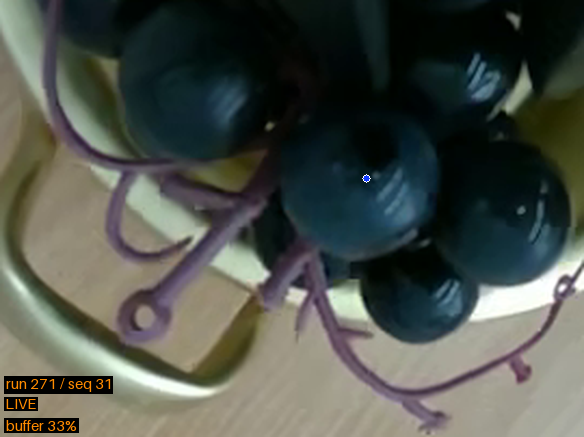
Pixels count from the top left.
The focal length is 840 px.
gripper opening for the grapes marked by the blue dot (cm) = 2
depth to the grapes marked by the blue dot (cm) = 11
